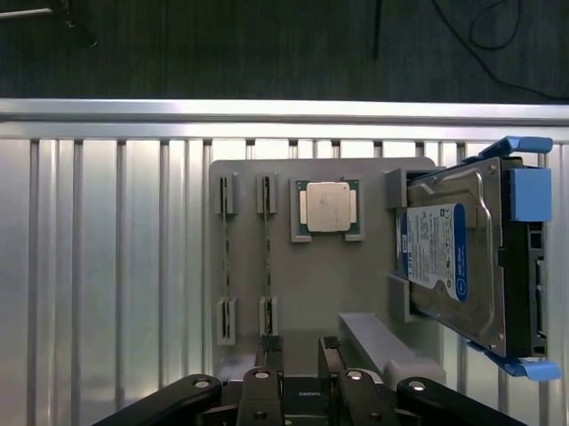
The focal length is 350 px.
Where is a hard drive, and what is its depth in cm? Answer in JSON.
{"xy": [444, 257], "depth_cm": 22.6}
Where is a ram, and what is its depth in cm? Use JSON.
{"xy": [266, 257], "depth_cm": 31.3}
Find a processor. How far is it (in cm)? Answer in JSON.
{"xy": [326, 207], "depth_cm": 30.5}
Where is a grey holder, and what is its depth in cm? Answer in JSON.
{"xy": [343, 293], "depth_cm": 31.8}
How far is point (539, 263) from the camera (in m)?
0.173
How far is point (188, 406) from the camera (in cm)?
9.1
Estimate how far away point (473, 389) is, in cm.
32.8
